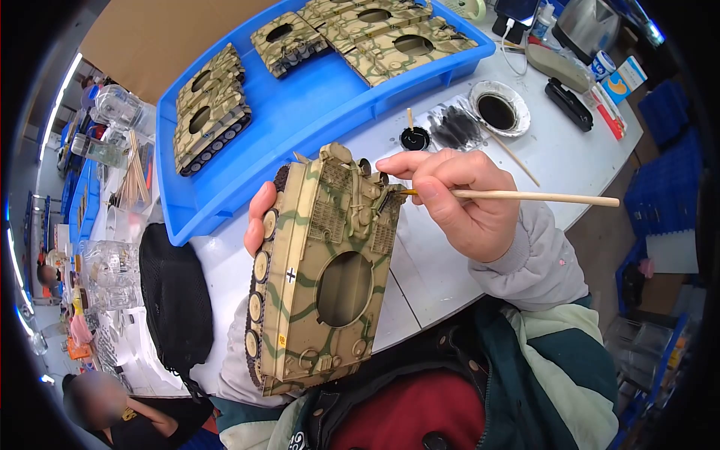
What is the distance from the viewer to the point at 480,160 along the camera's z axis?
110 mm

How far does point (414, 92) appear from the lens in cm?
28.1

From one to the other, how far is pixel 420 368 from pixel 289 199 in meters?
0.182

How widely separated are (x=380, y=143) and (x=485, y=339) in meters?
0.278

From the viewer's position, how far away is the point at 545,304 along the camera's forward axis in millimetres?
194

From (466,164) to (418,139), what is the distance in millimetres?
158

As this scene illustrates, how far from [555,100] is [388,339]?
469mm

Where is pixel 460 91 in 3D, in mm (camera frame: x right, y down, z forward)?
(150, -203, 281)

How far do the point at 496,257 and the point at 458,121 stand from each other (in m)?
0.199

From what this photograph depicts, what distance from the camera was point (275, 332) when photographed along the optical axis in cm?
12.4

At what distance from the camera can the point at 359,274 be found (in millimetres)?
187

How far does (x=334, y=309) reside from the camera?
0.642 feet

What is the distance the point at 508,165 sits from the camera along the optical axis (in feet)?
0.854

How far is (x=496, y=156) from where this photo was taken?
26.4cm

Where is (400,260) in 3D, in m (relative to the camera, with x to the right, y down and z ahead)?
(0.048, 0.042, 0.276)

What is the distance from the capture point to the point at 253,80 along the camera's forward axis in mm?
329

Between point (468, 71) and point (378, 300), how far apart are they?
344 millimetres

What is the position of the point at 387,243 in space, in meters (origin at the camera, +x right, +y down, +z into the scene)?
(0.021, 0.014, 0.183)
